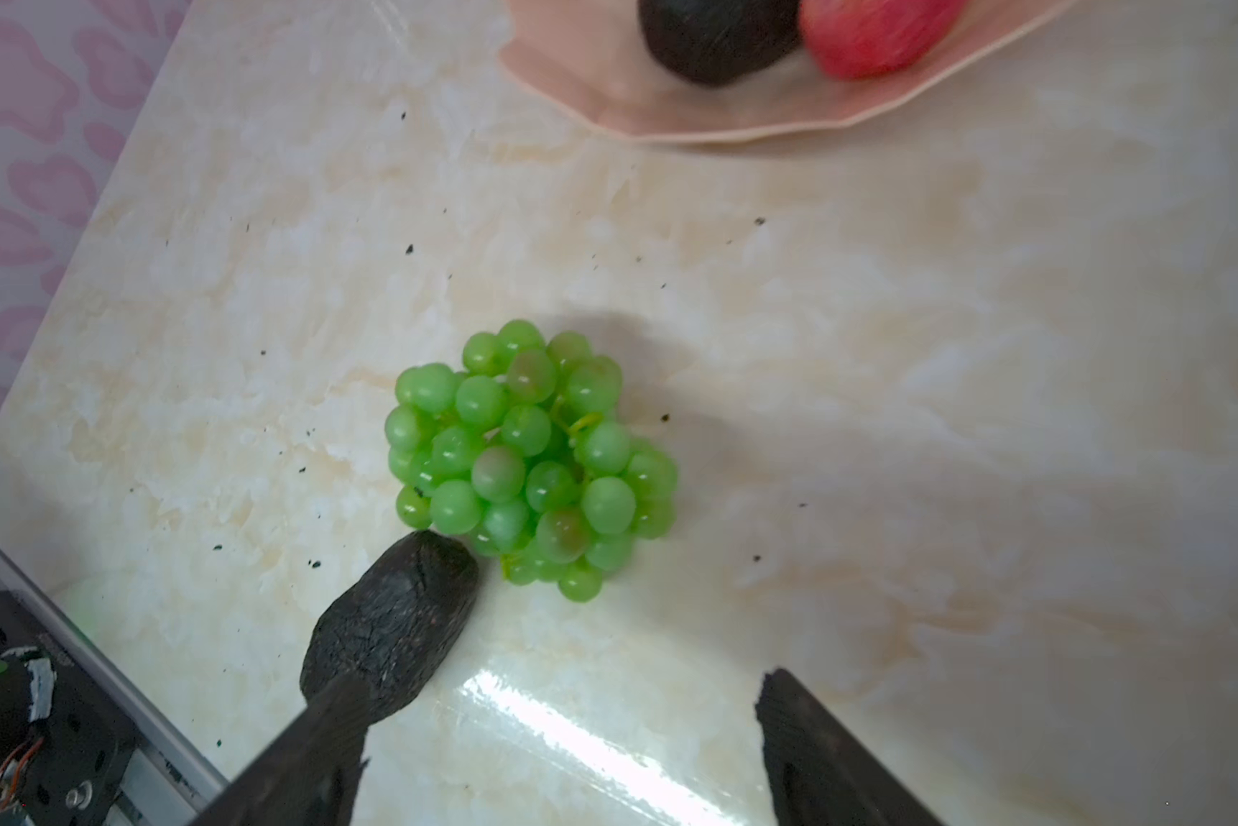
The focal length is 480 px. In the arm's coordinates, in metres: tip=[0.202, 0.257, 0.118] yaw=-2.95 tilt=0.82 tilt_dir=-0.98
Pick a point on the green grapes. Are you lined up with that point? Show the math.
Green grapes: pixel (528, 453)
Going straight down, the gripper lands at: (657, 629)
Gap right in the picture ≈ -0.033 m
Gap up in the picture ≈ 0.059 m
Picture right, in the arm's axes = (cos(yaw), sin(yaw)) = (cos(-2.95), sin(-2.95)) = (-0.982, -0.190)
Picture up, in the arm's axes = (-sin(yaw), cos(yaw)) = (0.190, -0.982)
Move = gap right × picture right + gap up × picture up = -0.033 × (-0.982, -0.190) + 0.059 × (0.190, -0.982) = (0.044, -0.052) m
Target = tip + move = (0.202, 0.257) + (0.044, -0.052) = (0.246, 0.205) m
Distance to move = √(0.044² + (-0.052)²) = 0.068 m
Lined up (within 0.02 m)? 0.068 ≥ 0.02, so no
